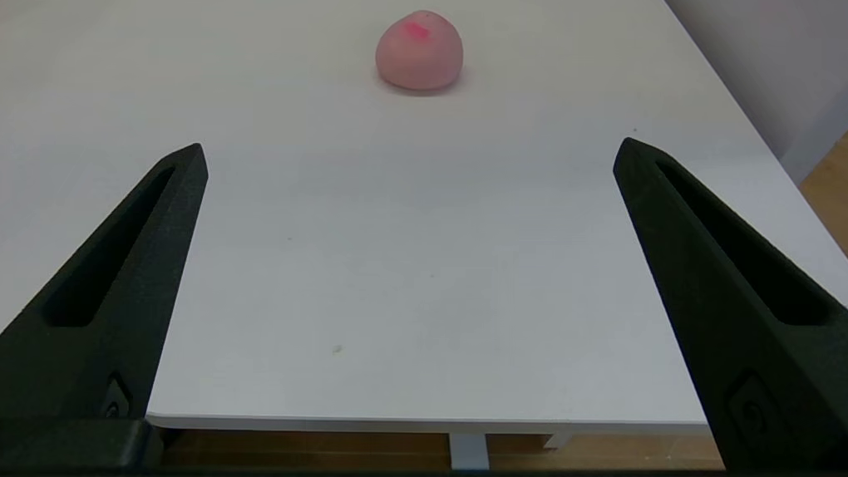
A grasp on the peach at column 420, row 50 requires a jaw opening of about 6.2 centimetres.
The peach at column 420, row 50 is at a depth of 36.9 centimetres.
